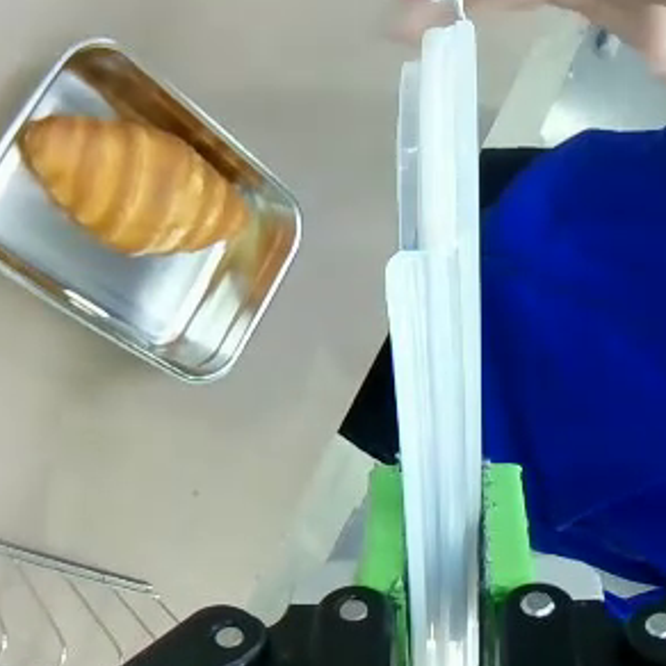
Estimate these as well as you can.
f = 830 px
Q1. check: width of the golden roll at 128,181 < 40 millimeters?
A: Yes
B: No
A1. B

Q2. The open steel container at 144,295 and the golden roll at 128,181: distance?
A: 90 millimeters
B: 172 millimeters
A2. A

